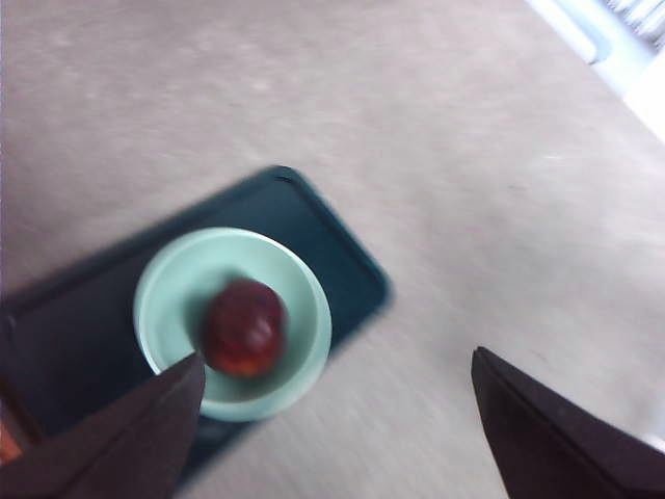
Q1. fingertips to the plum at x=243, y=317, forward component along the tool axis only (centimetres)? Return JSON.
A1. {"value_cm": 17.3}

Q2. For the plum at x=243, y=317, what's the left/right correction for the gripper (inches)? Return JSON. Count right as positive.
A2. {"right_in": -2.6}

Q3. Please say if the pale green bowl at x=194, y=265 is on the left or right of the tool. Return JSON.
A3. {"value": "left"}

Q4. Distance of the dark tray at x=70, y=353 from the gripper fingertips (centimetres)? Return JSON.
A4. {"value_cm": 26.2}

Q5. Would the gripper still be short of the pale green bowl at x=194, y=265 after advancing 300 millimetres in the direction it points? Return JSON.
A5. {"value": false}

